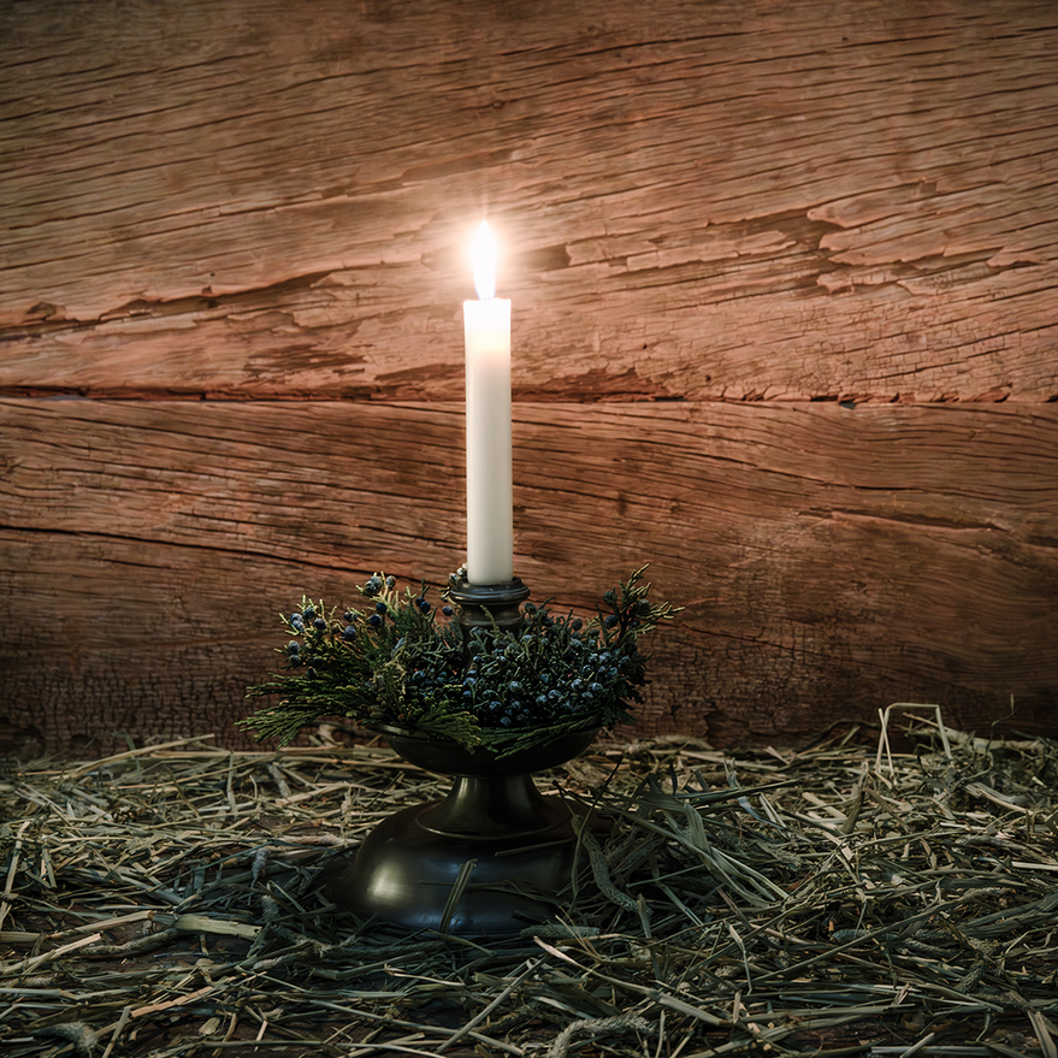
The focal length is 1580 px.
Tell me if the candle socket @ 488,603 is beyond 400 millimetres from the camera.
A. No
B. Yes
B
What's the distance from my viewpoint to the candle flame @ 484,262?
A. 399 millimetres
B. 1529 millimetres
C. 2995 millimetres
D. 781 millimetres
D
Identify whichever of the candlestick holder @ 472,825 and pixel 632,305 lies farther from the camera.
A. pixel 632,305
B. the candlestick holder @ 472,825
A
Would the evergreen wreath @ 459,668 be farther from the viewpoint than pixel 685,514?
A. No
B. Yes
A
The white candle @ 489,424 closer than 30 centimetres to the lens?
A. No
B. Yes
A
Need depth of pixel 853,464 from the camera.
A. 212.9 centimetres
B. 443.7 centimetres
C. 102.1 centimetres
C
